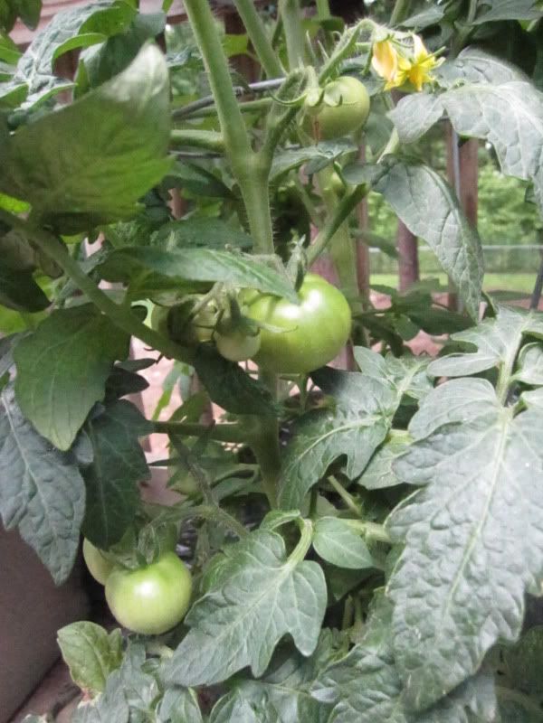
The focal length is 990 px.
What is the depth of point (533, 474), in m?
0.532
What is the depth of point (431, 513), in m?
0.537
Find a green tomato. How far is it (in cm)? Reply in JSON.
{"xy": [300, 326], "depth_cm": 60.5}
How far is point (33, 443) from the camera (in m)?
0.594
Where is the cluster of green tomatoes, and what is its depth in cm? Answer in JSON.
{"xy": [264, 326], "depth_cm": 57.8}
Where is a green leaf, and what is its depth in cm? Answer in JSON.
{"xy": [197, 268], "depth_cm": 50.6}
